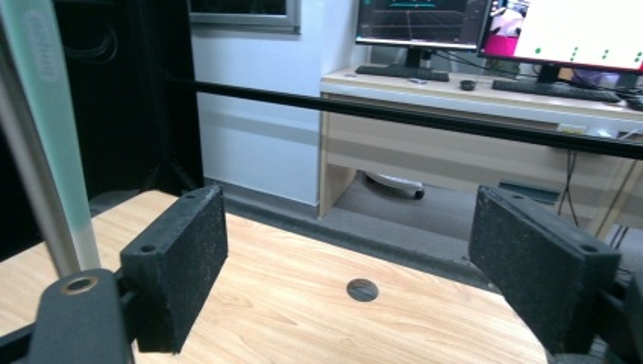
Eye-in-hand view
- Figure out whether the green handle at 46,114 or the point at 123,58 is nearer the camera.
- The green handle at 46,114
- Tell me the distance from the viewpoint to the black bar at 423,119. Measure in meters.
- ~1.052 m
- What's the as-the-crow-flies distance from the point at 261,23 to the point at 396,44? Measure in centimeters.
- ~63.4 cm
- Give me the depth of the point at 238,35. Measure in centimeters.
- ~151.4 cm
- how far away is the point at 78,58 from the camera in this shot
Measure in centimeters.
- ~134.4 cm
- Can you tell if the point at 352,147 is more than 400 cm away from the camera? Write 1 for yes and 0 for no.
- 0
